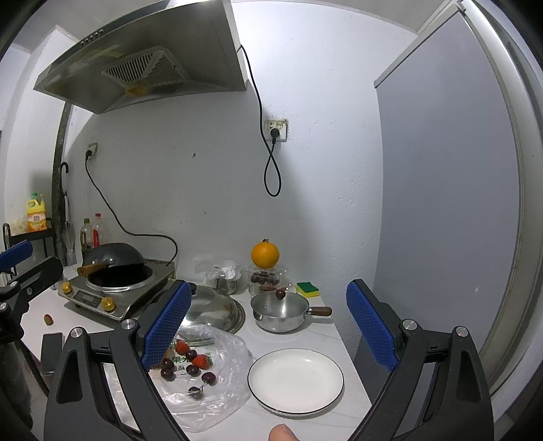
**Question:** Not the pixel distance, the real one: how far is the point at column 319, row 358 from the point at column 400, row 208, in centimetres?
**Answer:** 43.7cm

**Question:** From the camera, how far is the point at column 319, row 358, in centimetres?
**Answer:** 37.7cm

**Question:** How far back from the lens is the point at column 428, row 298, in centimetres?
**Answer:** 34.8cm

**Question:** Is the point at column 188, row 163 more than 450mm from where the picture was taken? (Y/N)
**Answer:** Y

